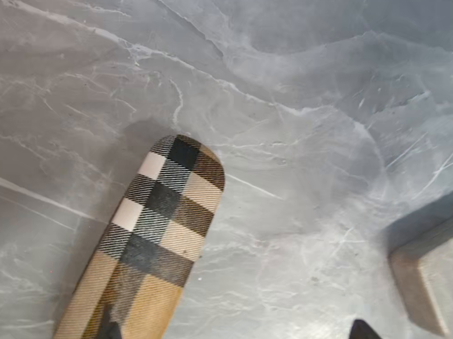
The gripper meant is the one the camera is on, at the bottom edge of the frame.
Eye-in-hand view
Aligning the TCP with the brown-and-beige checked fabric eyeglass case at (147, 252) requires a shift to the left.
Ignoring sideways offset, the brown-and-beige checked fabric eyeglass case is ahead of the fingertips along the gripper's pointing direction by 81 mm.
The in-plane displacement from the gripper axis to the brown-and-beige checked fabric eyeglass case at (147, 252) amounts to 56 mm left and 40 mm down.
